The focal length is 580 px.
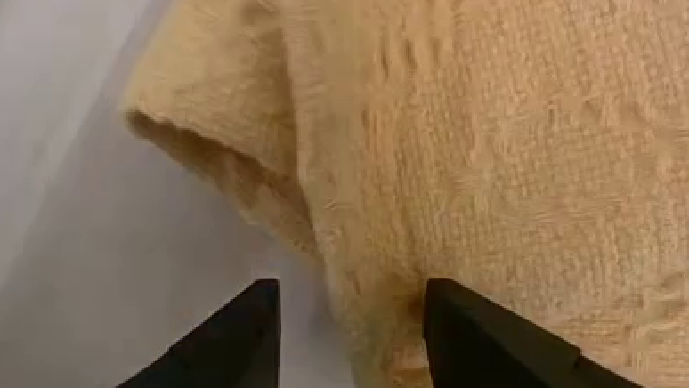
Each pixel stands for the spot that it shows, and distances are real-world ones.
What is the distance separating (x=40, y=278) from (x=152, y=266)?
0.076ft

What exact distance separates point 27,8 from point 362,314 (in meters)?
0.089

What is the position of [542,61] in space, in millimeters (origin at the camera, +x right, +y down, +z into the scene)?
(38, -26, 117)

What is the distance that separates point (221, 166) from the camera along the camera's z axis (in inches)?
4.47

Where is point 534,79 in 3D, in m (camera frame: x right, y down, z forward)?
(0.036, -0.022, 0.116)

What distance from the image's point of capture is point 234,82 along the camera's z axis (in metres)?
0.108

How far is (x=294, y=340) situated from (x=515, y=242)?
0.048m

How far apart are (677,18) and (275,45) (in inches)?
3.09

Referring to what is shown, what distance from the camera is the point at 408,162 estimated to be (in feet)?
0.373

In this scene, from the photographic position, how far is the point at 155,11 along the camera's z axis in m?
0.112

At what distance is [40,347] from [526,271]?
0.099 metres

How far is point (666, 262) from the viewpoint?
0.116 meters

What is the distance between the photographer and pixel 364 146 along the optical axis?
4.42 inches

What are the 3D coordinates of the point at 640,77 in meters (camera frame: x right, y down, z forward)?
(0.057, -0.022, 0.118)

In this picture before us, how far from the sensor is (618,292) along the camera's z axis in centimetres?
11.5

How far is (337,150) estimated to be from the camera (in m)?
0.110

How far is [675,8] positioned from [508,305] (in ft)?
0.218

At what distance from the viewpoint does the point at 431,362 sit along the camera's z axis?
0.321ft
